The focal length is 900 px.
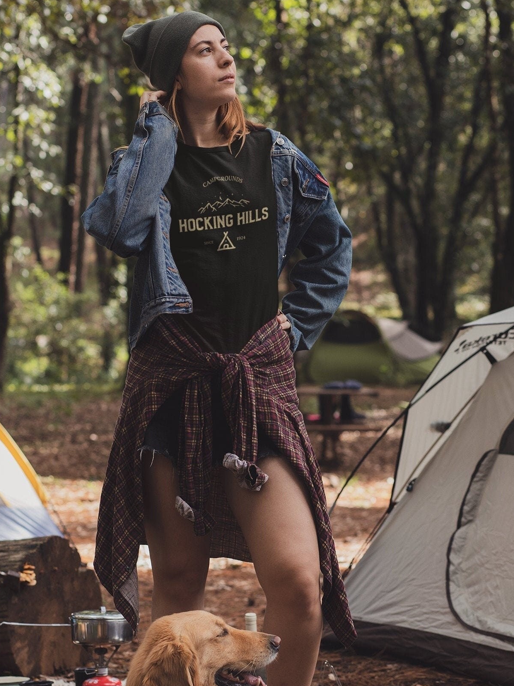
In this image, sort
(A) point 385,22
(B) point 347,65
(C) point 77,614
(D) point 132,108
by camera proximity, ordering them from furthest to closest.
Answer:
(A) point 385,22 → (B) point 347,65 → (D) point 132,108 → (C) point 77,614

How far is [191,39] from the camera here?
2.63 meters

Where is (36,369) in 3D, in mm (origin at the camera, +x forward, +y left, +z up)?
(20125, 4931, -592)

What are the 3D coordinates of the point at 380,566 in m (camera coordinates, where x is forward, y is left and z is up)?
(4.70, -0.64, -1.17)

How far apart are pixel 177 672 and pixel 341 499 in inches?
265

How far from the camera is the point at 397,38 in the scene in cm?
1986

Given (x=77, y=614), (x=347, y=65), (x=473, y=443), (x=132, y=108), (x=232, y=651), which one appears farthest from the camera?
(x=347, y=65)

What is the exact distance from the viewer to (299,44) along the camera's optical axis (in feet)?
46.3

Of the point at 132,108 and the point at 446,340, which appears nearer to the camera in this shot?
the point at 132,108

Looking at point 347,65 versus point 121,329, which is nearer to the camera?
point 347,65

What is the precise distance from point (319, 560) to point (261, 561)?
201 millimetres

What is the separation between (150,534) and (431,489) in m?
2.41

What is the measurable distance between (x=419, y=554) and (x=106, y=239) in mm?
2809

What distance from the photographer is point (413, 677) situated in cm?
418

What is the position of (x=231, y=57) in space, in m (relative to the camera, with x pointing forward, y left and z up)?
(2.69, 0.08, 0.85)

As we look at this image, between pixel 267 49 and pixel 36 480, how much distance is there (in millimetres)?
9268

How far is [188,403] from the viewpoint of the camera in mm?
2551

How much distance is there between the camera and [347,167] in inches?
646

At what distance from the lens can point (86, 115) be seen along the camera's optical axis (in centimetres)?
2277

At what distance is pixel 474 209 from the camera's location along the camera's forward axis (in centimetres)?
2312

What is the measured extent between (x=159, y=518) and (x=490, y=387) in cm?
252

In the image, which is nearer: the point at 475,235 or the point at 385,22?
the point at 385,22

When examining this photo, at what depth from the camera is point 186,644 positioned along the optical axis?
7.41 feet
